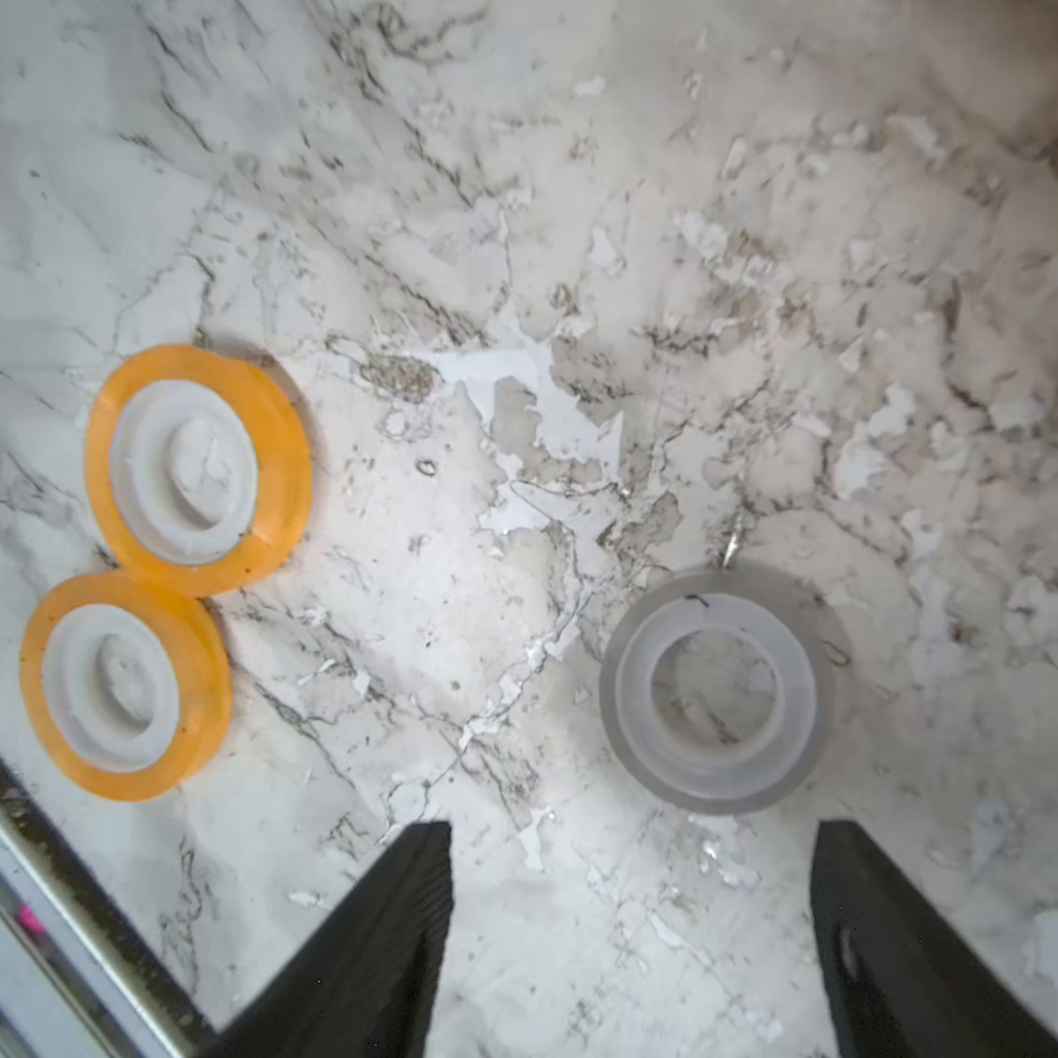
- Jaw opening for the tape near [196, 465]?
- About 0.055 m, judging by the image.
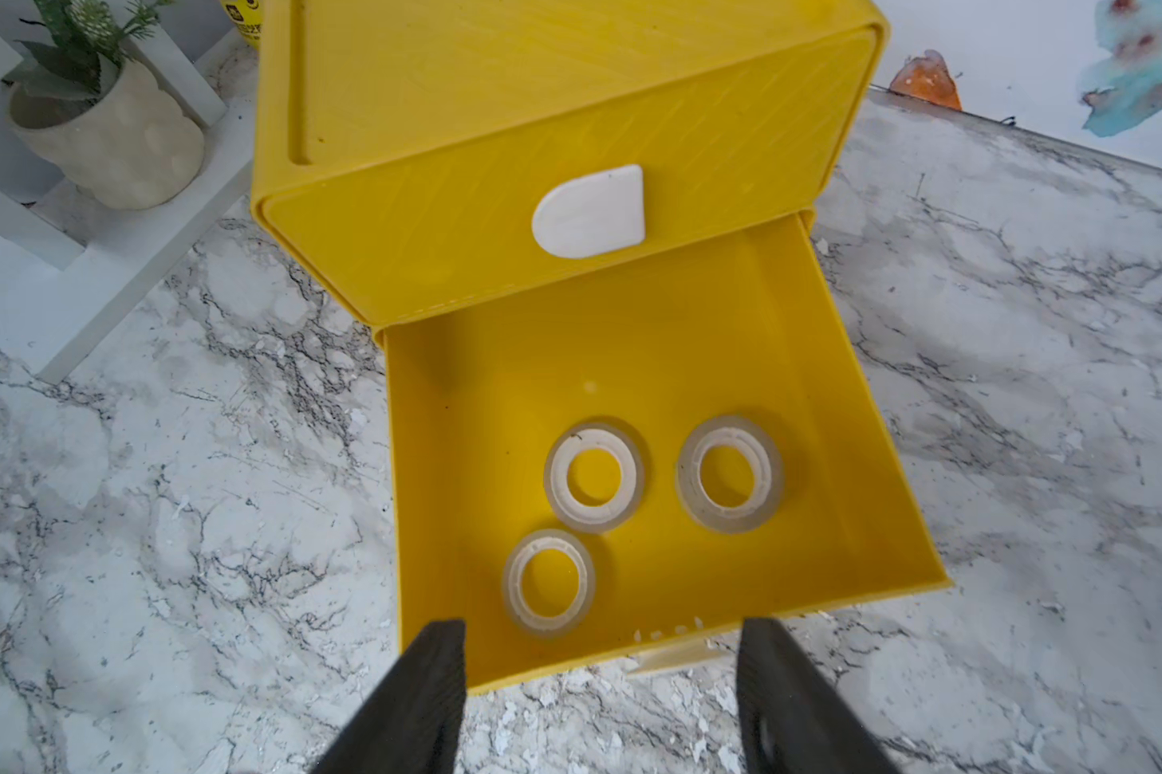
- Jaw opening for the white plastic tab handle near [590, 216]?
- About 0.037 m, judging by the image.
